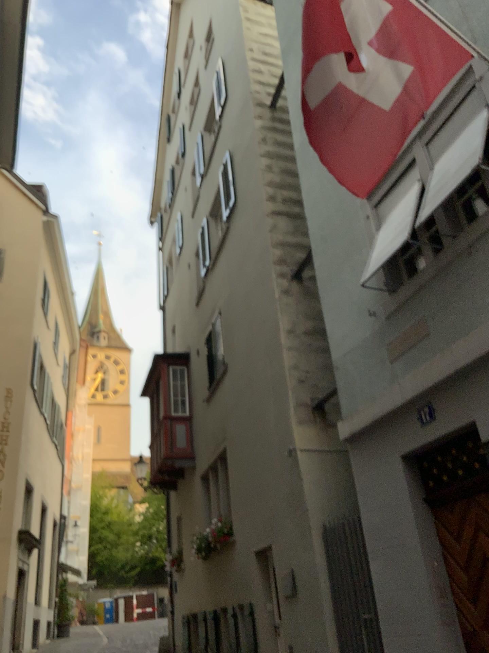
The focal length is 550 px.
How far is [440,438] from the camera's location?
4438 mm

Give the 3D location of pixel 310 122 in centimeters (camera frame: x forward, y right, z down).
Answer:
(330, 39, -121)

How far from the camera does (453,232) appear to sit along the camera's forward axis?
4645 millimetres

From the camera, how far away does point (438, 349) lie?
4.50 metres

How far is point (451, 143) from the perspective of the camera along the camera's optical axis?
15.2ft

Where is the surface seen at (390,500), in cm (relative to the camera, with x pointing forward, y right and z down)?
(484, 127, 154)

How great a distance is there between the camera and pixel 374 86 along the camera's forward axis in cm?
332

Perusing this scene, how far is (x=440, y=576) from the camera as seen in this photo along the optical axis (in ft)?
14.4

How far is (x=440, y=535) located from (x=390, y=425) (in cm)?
98

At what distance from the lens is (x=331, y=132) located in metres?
3.24

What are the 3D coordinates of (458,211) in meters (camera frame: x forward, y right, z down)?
(4.70, 1.82, -0.96)

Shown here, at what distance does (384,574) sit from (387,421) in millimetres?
1324

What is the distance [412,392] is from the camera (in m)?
4.60

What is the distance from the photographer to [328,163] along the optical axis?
3201 mm
